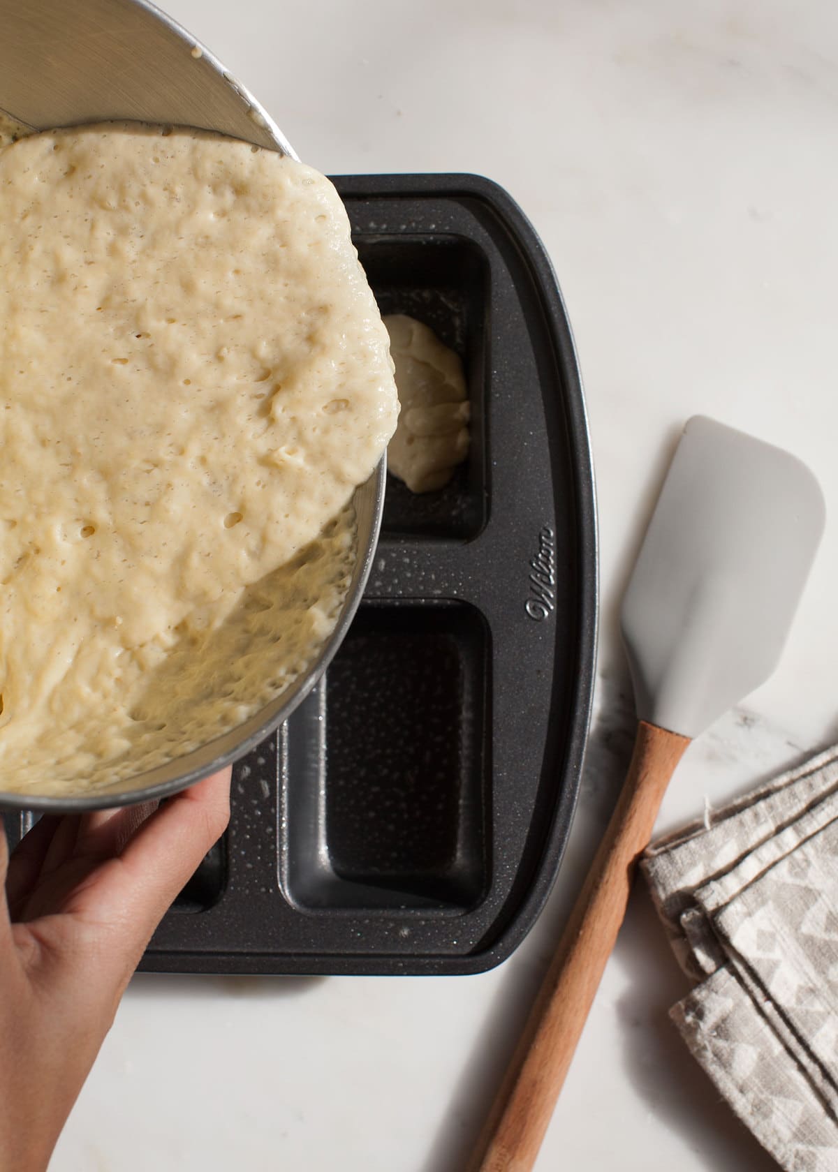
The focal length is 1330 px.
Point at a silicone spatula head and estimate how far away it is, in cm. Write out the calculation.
Pixel: (718, 576)
Opposite edges: (672, 730), (758, 440)
Size in pixels = √((758 - 672)² + (730 - 440)²) = 302 px
Actual size ≈ 9.8 cm
Depth = focal length · actual size / size in pixels = 1330 · 9.8 / 302 = 43.2 cm
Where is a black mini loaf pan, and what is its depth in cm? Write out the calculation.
Pixel: (431, 650)
Opposite edges: (361, 972), (519, 210)
Size in pixels = √((519 - 361)² + (972 - 210)²) = 778 px
Actual size ≈ 23.6 cm
Depth = focal length · actual size / size in pixels = 1330 · 23.6 / 778 = 40.3 cm
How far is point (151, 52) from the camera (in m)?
0.32
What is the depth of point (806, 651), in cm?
45.2
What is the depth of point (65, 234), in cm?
33.3
